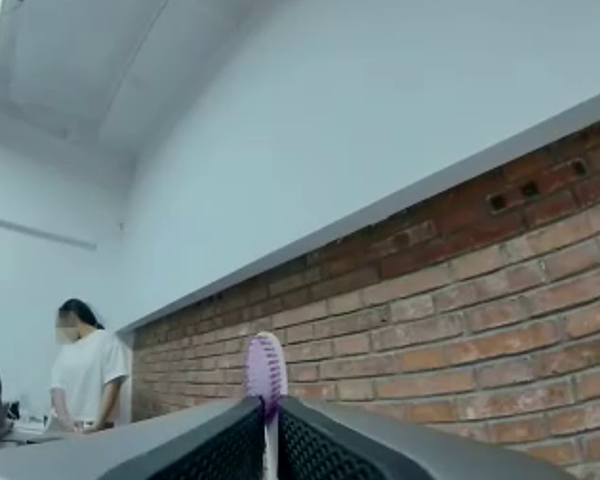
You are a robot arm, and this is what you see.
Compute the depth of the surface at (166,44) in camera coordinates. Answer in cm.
162 cm
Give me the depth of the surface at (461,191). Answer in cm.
61 cm
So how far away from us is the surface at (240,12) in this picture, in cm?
151 cm
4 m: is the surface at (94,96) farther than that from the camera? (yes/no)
no
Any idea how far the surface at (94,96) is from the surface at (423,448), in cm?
277 cm
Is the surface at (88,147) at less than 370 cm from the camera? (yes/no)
yes
